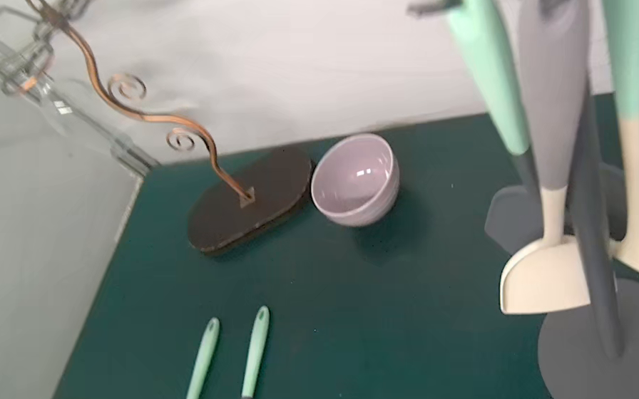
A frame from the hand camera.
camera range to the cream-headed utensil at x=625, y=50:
6.9 inches
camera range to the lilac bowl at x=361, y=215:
23.0 inches
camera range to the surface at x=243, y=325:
25.8 inches
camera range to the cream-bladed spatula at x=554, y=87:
6.7 inches
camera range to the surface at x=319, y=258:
25.5 inches
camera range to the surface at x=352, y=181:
25.3 inches
